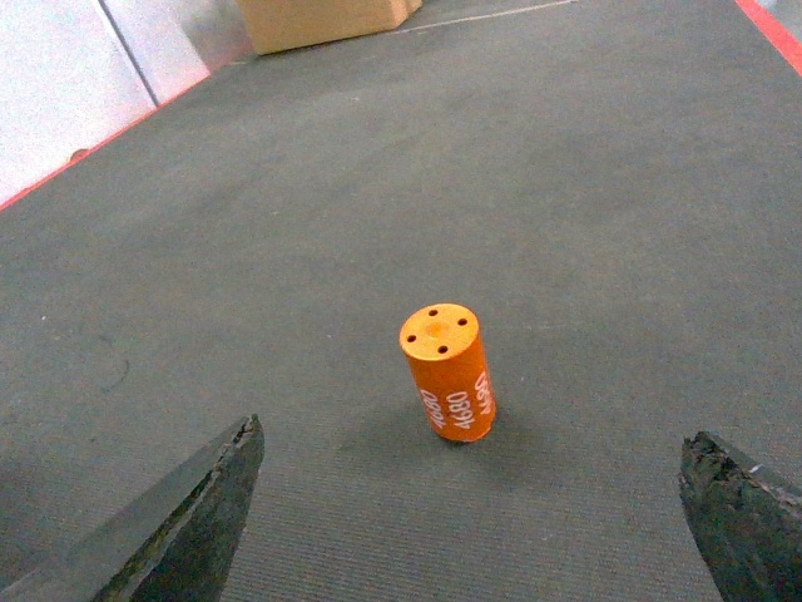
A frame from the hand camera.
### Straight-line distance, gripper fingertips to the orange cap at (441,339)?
About 17.4 centimetres.

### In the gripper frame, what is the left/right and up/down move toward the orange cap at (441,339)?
Right by 0.6 centimetres, down by 8.0 centimetres.

